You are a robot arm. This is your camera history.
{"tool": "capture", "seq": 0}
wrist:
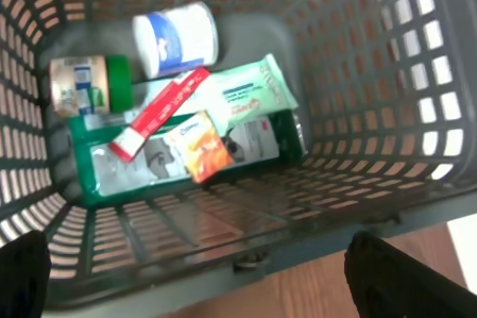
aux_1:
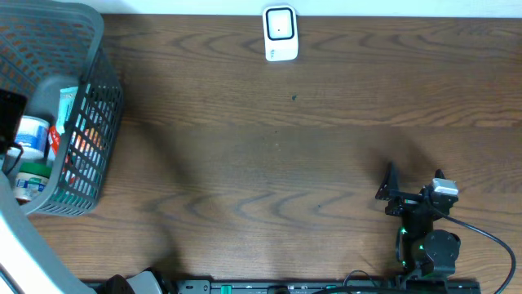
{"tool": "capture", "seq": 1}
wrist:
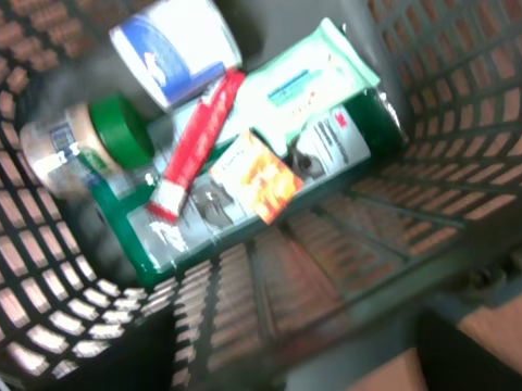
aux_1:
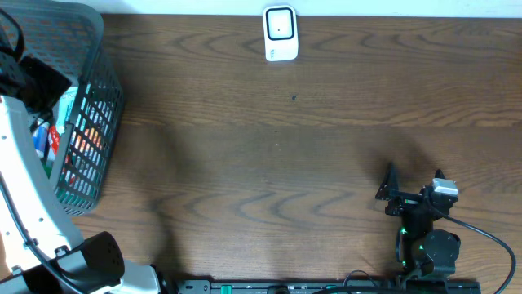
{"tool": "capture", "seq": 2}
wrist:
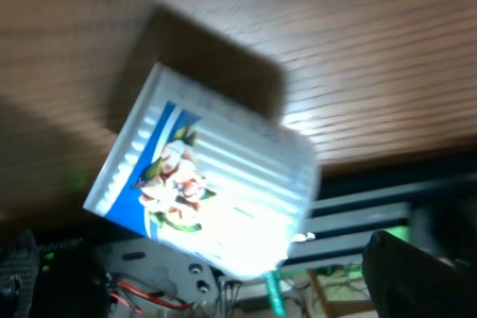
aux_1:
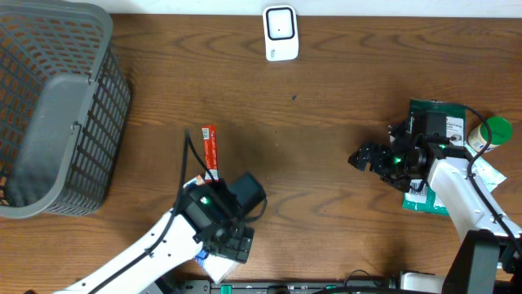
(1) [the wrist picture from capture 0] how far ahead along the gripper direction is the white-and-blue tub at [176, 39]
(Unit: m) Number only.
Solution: 0.325
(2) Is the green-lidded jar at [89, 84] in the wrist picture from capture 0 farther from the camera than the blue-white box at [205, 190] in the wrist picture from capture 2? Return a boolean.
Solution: True
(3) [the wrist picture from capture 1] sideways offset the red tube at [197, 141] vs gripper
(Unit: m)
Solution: left 0.092
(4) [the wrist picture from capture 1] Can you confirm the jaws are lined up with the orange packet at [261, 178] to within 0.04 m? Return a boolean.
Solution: False
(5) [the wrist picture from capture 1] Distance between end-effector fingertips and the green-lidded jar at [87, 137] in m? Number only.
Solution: 0.258
